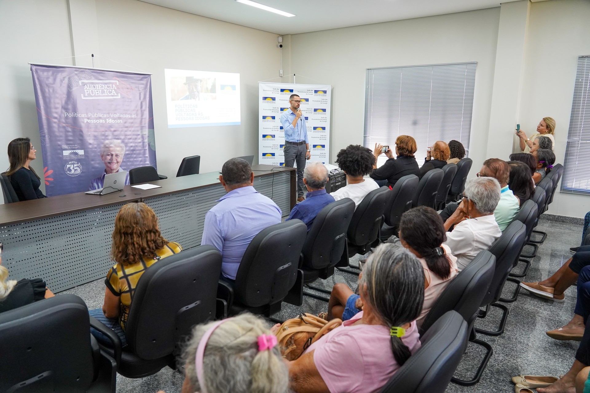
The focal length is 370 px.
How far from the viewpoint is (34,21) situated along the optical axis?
164 inches

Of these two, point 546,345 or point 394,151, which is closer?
point 546,345

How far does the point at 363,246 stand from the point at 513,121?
153 inches

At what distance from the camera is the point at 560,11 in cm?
502

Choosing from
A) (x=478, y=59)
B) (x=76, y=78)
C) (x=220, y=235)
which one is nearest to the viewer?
(x=220, y=235)

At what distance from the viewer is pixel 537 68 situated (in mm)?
5246

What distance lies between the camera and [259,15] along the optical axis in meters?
5.97

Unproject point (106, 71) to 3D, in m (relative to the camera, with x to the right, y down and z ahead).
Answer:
(-2.33, -1.55, 4.58)

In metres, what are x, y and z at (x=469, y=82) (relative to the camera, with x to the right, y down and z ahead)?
(2.77, -1.81, 5.87)

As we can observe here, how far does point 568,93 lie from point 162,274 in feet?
19.4

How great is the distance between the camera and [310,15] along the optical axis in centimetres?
594

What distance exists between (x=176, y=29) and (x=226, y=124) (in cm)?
169

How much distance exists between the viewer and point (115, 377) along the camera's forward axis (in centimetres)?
146

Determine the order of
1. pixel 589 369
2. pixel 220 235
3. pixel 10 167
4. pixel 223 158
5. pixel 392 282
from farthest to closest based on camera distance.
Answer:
pixel 223 158 → pixel 10 167 → pixel 220 235 → pixel 589 369 → pixel 392 282

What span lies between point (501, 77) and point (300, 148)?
3.23 meters

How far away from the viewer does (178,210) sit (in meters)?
3.80

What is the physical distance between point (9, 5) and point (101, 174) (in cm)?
201

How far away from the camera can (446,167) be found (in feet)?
13.7

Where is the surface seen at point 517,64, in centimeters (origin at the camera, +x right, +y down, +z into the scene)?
(316, -188, 526)

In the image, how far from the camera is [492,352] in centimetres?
228

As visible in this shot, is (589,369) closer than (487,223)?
Yes

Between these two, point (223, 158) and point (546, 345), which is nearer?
point (546, 345)

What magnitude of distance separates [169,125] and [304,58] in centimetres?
322
